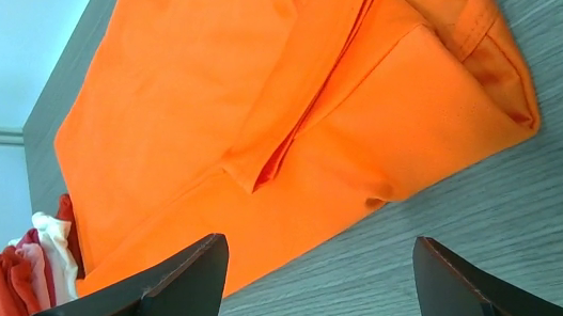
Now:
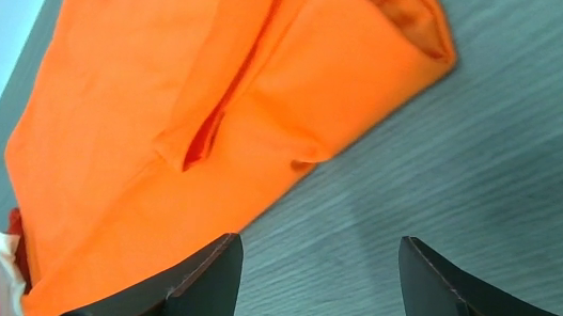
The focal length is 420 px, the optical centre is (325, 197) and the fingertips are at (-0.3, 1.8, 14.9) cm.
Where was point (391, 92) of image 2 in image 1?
[470, 146]
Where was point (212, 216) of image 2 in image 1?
[279, 234]
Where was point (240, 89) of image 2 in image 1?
[312, 120]
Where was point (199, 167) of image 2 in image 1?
[267, 188]
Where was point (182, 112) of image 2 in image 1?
[250, 134]
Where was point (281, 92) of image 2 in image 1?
[355, 129]
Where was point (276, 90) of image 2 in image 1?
[349, 127]
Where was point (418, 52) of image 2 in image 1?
[501, 113]
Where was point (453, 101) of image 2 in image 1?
[534, 161]
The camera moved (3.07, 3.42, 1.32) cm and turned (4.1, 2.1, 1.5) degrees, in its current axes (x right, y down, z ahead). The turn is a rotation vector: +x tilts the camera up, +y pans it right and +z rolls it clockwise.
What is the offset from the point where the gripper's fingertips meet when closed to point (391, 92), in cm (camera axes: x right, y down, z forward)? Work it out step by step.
Match in image 1: (470, 146)
Lens distortion: small
Without the rotation = (470, 146) rotated by (-4.1, -2.1, -1.5) degrees = (451, 173)
Shift in y = 173 - 92 = 81 px
Pixels from centre = 173 - 197 = -24 px
Depth = (focal length * move down - pixels from centre * move ahead) / shift = (420 * 3.42 - (-24) * 1.32) / 81 = (1436.4 - (-31.68)) / 81 = 1468.08 / 81 = 18.1 cm
Right of the camera = (x - centre x) * depth / focal length = (391 - 325) * 18.1 / 420 = 2.8 cm
Down from the camera = (y - centre y) * depth / focal length = (92 - 197) * 18.1 / 420 = -4.5 cm
From the fingertips = (right, down, depth) - fingertips = (2.8, -4.5, 18.1) - (-0.3, 1.8, 14.9) = (3.1, -6.3, 3.2) cm
Would the fingertips close on that exact spot? no
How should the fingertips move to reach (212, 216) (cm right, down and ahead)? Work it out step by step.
Match in image 1: (279, 234)
Lens distortion: small
Without the rotation = (279, 234) rotated by (-4.1, -2.1, -1.5) degrees = (264, 266)
Shift in x = 264 - 212 = 52 px
Pixels from centre = 264 - 325 = -61 px
Depth = (focal length * move right - pixels from centre * move ahead) / shift = (420 * 3.07 - (-61) * 1.32) / 52 = (1289.4 - (-80.52)) / 52 = 1369.92 / 52 = 26.3 cm
Right of the camera = (x - centre x) * depth / focal length = (212 - 325) * 26.3 / 420 = -7.1 cm
Down from the camera = (y - centre y) * depth / focal length = (216 - 197) * 26.3 / 420 = 1.2 cm
From the fingertips = (right, down, depth) - fingertips = (-7.1, 1.2, 26.3) - (-0.3, 1.8, 14.9) = (-6.8, -0.6, 11.4) cm
Would the fingertips close on that exact spot? no
